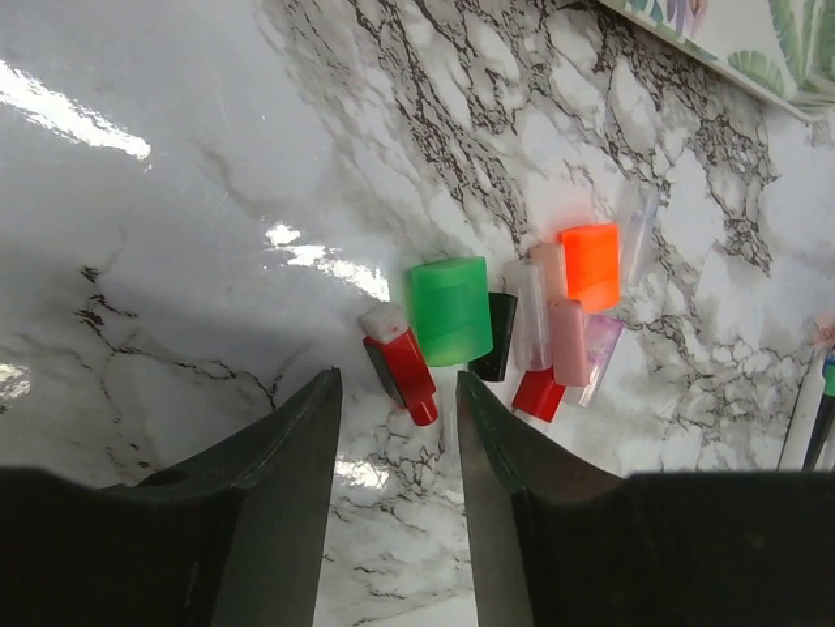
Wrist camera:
> Given the gripper's current pointing direction, how far ahead of the fingertips is the red cap seen at column 538, row 397, in m?
About 0.019 m.
> For alignment with the red cap seen at column 538, row 397, is a rightward move of the end effector required? True or false?
True.
